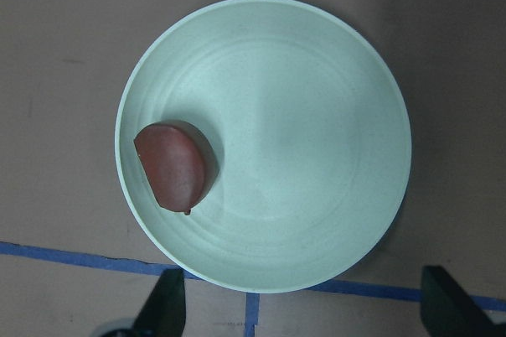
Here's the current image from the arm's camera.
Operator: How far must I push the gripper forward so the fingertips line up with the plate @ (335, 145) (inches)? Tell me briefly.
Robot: 4.7 inches.
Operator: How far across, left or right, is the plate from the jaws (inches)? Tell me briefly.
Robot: Looks like 1.3 inches to the right.
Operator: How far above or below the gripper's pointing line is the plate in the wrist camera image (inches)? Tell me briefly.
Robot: The plate is 1.5 inches up.
